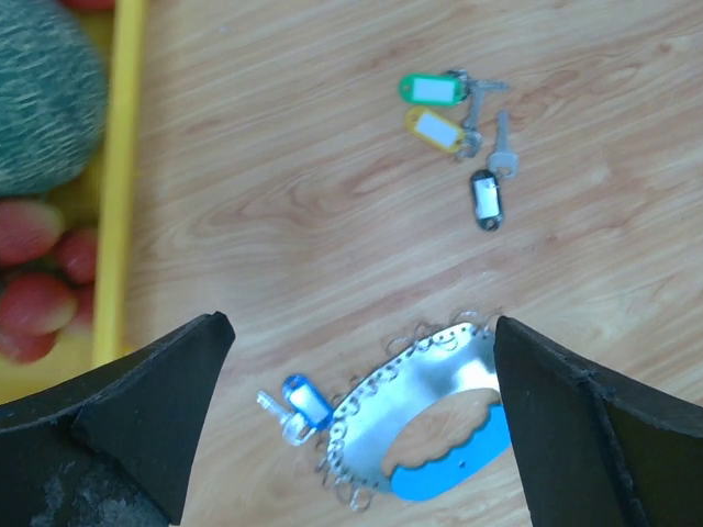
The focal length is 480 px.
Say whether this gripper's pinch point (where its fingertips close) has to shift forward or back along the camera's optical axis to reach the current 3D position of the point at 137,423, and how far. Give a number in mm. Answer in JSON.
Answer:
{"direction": "back", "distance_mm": 58}

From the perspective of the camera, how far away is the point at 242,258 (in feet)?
1.169

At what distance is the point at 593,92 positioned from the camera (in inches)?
14.93

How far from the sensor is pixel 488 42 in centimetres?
36.7

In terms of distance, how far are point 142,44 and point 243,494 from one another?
0.325 m

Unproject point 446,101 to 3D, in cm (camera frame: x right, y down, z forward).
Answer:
(7.3, -12.4, 36.3)

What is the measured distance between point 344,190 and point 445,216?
8.2 cm

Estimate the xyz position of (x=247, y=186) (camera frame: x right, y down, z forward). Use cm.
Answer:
(-7.7, -5.7, 35.3)

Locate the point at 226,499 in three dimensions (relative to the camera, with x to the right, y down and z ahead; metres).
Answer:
(-0.097, 0.183, 0.367)

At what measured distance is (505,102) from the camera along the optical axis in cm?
37.1

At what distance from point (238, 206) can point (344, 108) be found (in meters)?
0.108

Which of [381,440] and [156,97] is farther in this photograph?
[381,440]

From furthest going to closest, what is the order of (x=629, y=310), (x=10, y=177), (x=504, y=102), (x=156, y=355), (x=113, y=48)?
(x=629, y=310) → (x=504, y=102) → (x=113, y=48) → (x=10, y=177) → (x=156, y=355)

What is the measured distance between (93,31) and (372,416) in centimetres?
33.5

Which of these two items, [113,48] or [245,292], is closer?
[113,48]

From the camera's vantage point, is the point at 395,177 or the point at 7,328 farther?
the point at 395,177

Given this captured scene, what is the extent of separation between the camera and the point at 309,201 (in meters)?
0.359

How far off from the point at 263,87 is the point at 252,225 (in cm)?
10.2

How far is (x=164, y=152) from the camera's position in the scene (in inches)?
13.57

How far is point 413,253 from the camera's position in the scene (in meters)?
0.371

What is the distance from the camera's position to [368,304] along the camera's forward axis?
1.214 feet

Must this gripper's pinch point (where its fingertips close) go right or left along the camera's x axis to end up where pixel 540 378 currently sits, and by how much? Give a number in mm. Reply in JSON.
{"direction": "right", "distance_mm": 42}

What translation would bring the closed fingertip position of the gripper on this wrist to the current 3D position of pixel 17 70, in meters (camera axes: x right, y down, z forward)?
(-0.164, -0.112, 0.083)

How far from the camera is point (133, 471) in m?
0.090

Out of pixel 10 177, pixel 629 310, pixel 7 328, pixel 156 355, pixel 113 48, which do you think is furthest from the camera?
pixel 629 310

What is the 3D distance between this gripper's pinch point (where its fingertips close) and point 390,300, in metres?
0.224

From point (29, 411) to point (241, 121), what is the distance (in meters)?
0.305
